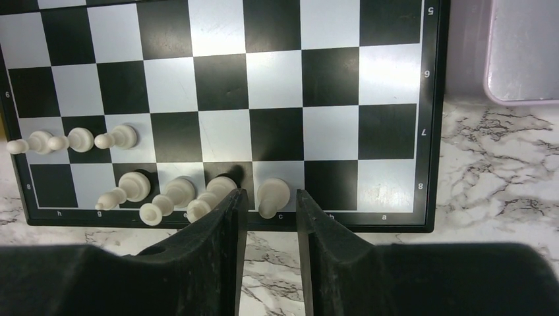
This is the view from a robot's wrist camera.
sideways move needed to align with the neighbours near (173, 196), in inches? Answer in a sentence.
With respect to the gripper tips, the lateral displacement of the neighbours near (173, 196) is 2.3 in to the left.
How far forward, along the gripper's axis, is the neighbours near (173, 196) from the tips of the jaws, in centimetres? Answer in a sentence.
Along the tool axis, the neighbours near (173, 196) sits beyond the tool tip by 1.1 cm.
